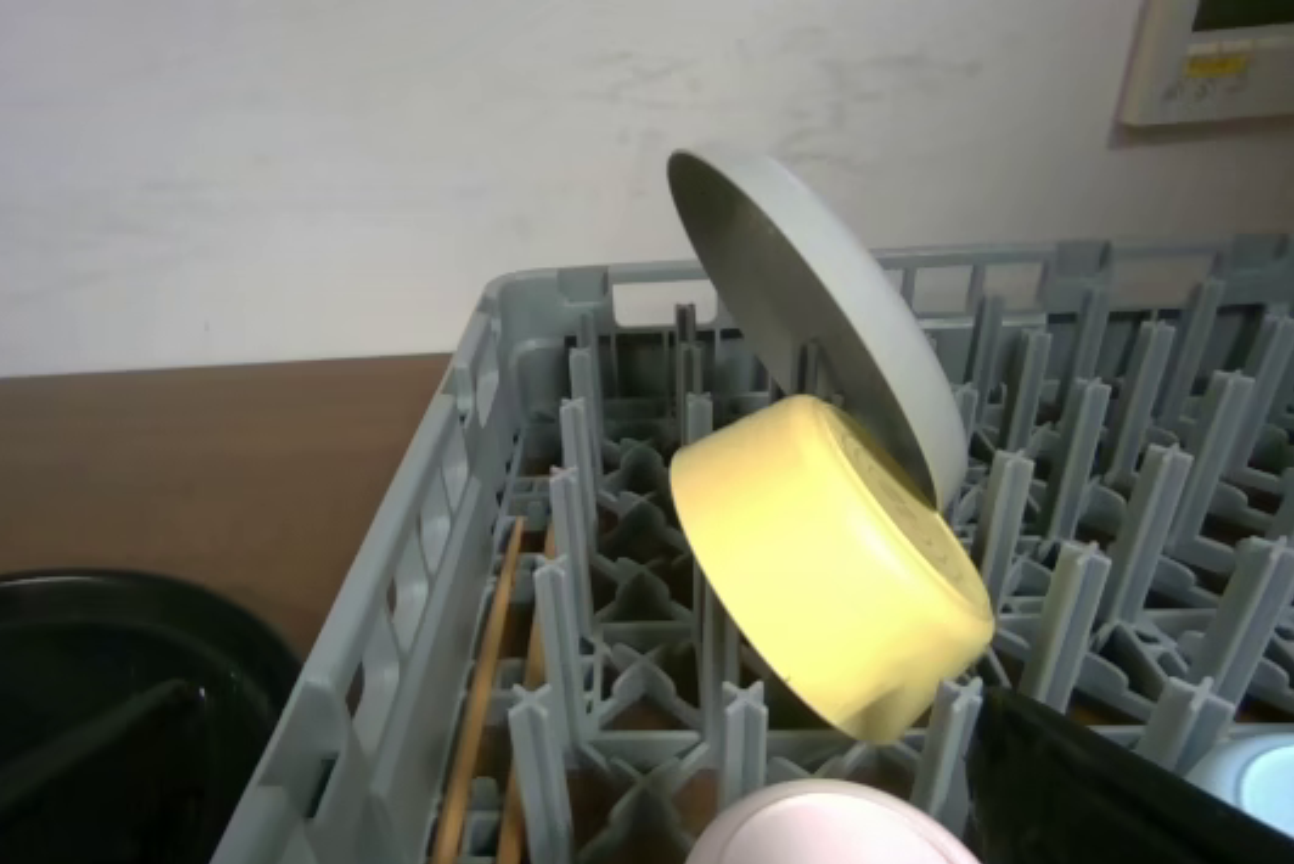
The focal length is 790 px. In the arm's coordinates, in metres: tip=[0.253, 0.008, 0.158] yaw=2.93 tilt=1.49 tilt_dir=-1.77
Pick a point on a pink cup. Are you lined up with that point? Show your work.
Pink cup: pixel (825, 840)
Spot straight below the gripper: below the image
Gap right in the image ≈ 0.039 m
Gap up in the image ≈ 0.025 m
Image right, in the arm's axes = (cos(yaw), sin(yaw)) = (cos(2.93), sin(2.93)) = (-0.978, 0.210)
Image up, in the arm's axes = (-sin(yaw), cos(yaw)) = (-0.210, -0.978)
Move = gap right * image right + gap up * image up = 0.039 * (-0.978, 0.210) + 0.025 * (-0.210, -0.978) = (-0.043, -0.016) m
Goal = tip + move = (0.253, 0.008) + (-0.043, -0.016) = (0.210, -0.008) m
Distance to move = sqrt((-0.043)^2 + (-0.016)^2) = 0.046 m
Lined up (within 0.02 m)? 0.046 >= 0.02, so no
